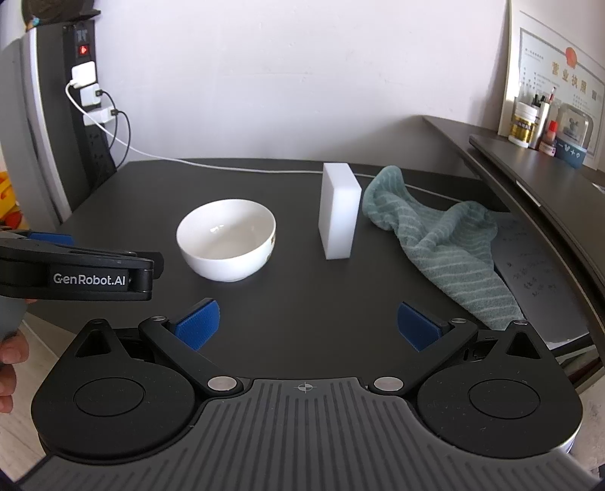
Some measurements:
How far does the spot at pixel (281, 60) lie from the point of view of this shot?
It's 0.449 meters away.
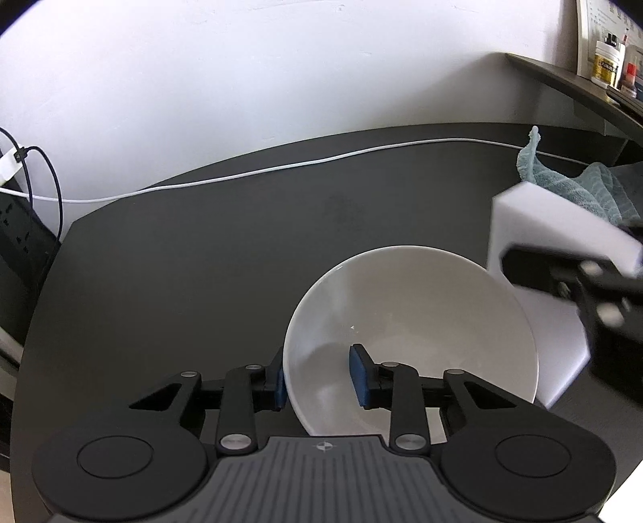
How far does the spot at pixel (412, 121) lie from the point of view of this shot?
It's 0.453 meters away.
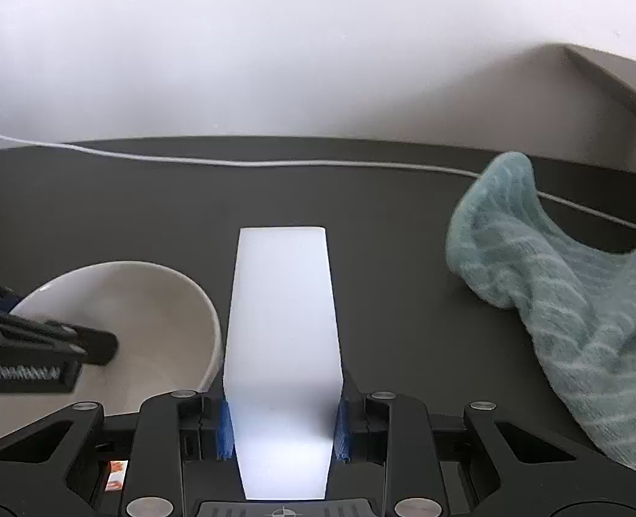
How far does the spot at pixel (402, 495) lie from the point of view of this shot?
It's 0.060 meters away.
